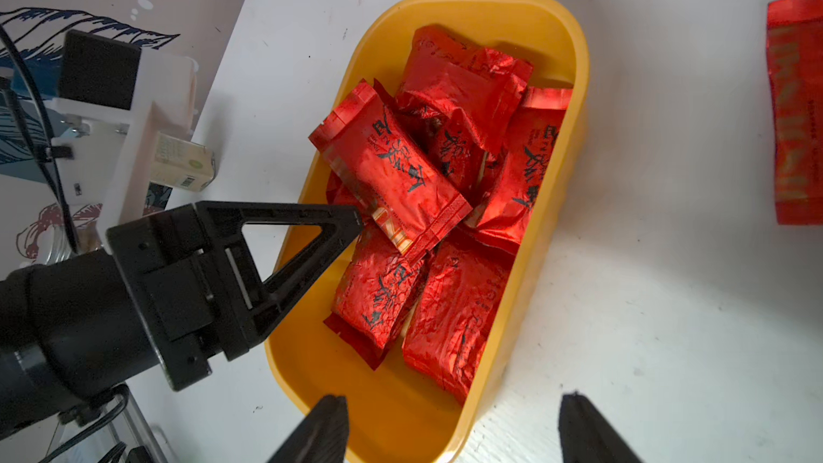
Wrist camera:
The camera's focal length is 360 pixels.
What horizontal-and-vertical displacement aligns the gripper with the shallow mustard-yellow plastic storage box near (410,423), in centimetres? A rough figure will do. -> The planar move that aligns the end effector with the shallow mustard-yellow plastic storage box is 2 cm to the left and 12 cm down.
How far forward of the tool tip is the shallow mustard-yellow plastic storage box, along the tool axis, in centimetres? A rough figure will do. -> Along where the gripper points, the separation between its tips and the shallow mustard-yellow plastic storage box is 8 cm.
